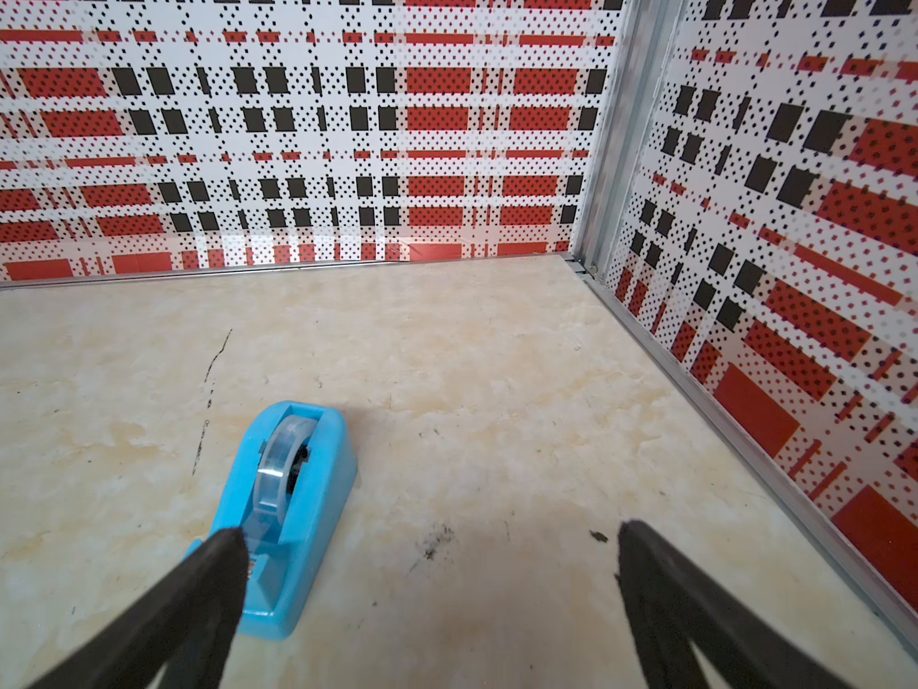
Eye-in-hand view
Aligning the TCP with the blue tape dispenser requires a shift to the left.
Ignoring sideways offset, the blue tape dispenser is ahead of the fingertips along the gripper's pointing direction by 86 millimetres.
